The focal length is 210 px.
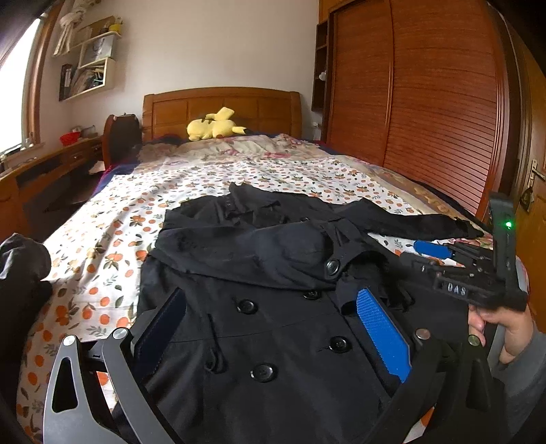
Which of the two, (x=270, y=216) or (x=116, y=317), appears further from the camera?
(x=270, y=216)

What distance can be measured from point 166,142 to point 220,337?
162.3 centimetres

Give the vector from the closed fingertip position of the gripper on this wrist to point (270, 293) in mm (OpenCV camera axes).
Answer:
(-2, 59, 165)

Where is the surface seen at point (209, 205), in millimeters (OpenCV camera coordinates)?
(-163, -62, 532)

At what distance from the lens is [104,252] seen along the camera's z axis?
1.135ft

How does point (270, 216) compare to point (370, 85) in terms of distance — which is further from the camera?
point (370, 85)

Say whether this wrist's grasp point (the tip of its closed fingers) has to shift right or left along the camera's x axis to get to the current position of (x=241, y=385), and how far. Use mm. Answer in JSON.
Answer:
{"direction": "left", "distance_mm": 31}

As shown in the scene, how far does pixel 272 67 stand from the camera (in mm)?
1614

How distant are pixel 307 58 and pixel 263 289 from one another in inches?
91.90

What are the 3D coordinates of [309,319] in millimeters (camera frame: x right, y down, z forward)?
(48, 116, 251)

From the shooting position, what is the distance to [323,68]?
1622mm

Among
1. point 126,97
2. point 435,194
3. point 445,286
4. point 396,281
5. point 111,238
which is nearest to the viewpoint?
point 445,286

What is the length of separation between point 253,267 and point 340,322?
0.550 feet

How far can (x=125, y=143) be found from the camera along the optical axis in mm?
1091

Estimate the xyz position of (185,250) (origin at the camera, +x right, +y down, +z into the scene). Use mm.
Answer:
(-158, 38, 359)

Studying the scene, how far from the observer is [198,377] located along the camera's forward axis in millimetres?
171

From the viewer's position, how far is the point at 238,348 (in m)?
0.215

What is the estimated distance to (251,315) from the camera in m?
0.260

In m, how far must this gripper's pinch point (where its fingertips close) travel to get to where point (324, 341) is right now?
0.147

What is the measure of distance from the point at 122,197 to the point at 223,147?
0.915 meters

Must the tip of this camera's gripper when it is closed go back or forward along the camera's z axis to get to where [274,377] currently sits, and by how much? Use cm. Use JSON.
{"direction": "forward", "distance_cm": 5.5}

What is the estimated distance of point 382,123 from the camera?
104.1cm

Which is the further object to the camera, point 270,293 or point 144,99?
point 144,99

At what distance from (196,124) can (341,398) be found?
178.6 centimetres

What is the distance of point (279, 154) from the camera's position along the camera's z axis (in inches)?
51.65

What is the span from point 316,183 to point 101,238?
72.9cm

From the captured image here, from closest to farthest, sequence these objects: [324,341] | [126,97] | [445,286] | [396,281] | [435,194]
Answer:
1. [445,286]
2. [324,341]
3. [396,281]
4. [435,194]
5. [126,97]
